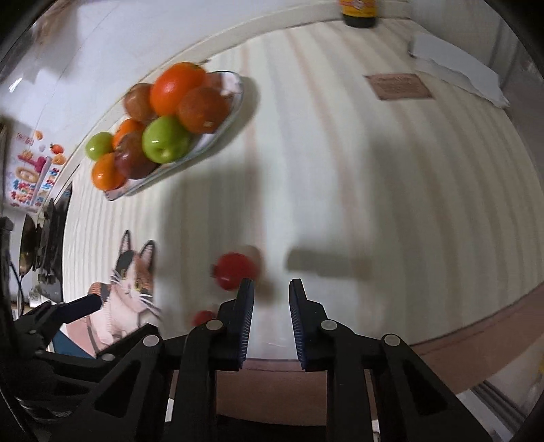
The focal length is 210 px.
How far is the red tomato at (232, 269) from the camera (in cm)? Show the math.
Actual size ≈ 3.2 cm
Edge pixels: (215, 279), (251, 260)
Size in the image = sqrt((251 - 215)^2 + (279 - 260)^2) = 41 px
Distance = focal length * actual size / size in the image = 210 * 3.2 / 41 = 16.4 cm
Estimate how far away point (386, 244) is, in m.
0.143
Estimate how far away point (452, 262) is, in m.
0.120
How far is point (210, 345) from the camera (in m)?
0.065
